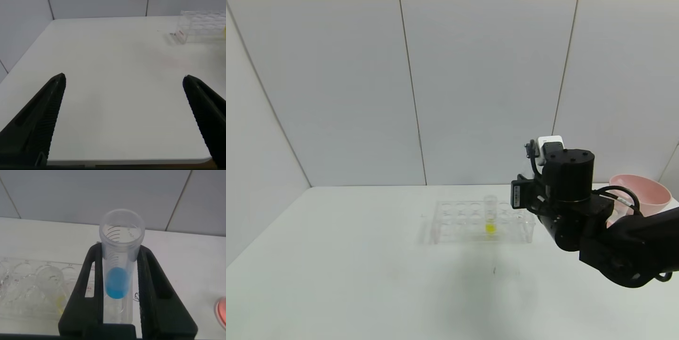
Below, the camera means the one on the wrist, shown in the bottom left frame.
Prompt: What is the distance between the camera and the surface at (105, 259)?
A: 8.1 cm
B: 12.3 cm
Response: B

Prompt: What is the distance between the camera and the tube rack @ (14, 288)?
A: 27.5 cm
B: 48.7 cm
Response: A

Prompt: What is the distance between the camera and the surface at (34, 215)?
A: 80.8 cm
B: 39.7 cm
Response: B

Prompt: What is the distance between the camera and the surface at (191, 210)?
A: 36.1 cm
B: 135.2 cm
C: 69.9 cm
Response: A

Prompt: What is the distance between the camera and the surface at (3, 319)?
A: 91.3 cm
B: 174.7 cm
C: 24.9 cm
D: 47.7 cm
Response: C

